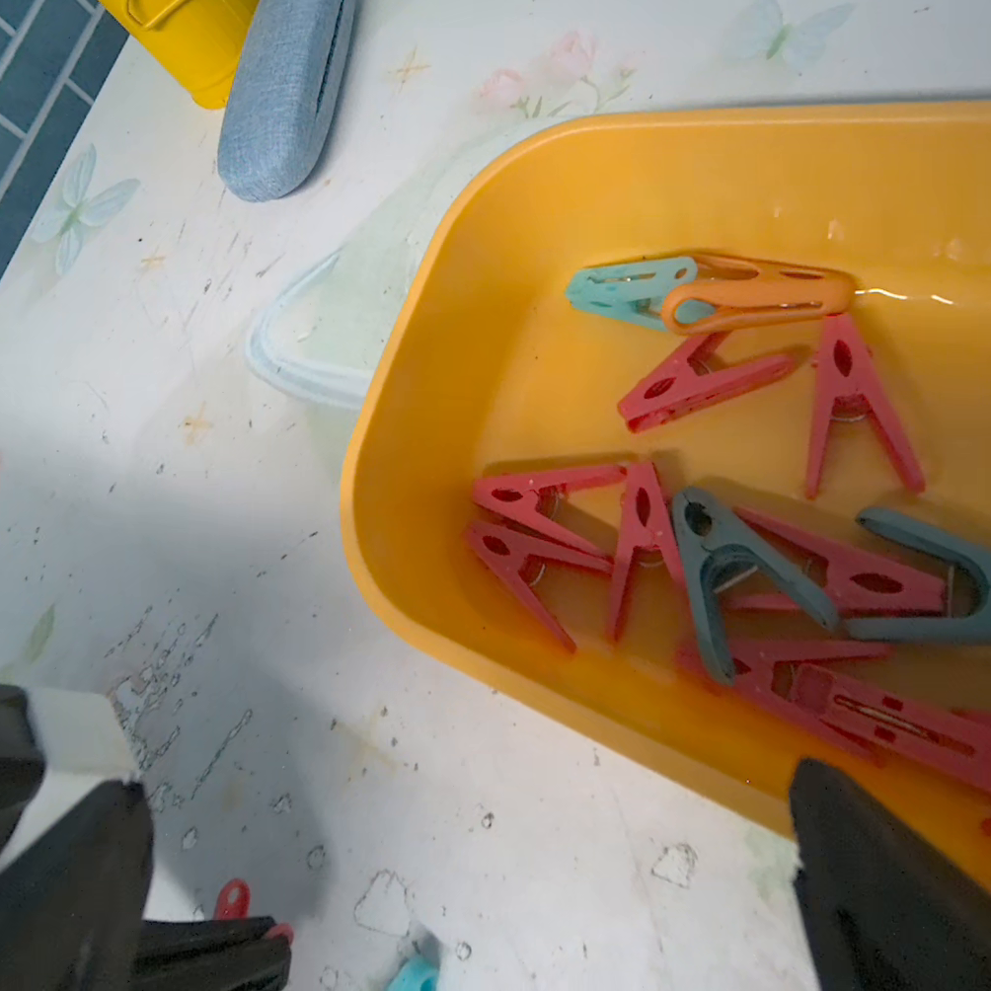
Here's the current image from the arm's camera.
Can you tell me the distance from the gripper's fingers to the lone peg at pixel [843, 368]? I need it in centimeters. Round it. 19
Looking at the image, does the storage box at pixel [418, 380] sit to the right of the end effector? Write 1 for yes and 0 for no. 0
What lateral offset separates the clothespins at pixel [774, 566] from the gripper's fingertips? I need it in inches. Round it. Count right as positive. +4
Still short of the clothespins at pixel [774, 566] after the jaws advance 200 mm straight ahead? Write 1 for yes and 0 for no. 0
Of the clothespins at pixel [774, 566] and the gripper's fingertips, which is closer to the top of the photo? the clothespins at pixel [774, 566]
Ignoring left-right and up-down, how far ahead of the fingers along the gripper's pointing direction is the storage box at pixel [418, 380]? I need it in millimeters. 150
